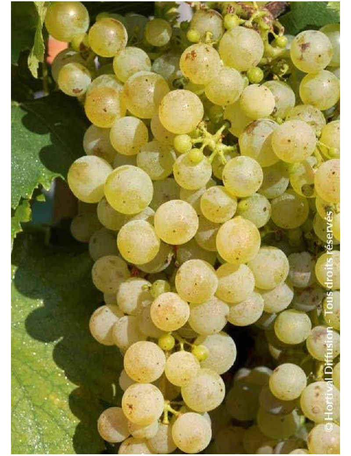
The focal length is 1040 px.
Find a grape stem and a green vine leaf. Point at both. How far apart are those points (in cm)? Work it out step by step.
Grape stem: pixel (213, 141), depth: about 32.4 cm
Green vine leaf: pixel (44, 141), depth: about 37.4 cm
Difference in the image plane: about 6.0 cm
Depth difference = 37.4 - 32.4 = 5.0 cm
Distance = sqrt(difference in the image plane^2 + depth difference^2) = sqrt(6.0^2 + 5.0^2) = 7.8 cm
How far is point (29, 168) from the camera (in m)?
0.37
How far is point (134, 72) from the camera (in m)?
0.34
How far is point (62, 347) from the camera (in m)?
0.38
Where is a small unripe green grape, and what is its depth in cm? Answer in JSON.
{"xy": [158, 32], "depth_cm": 35.0}
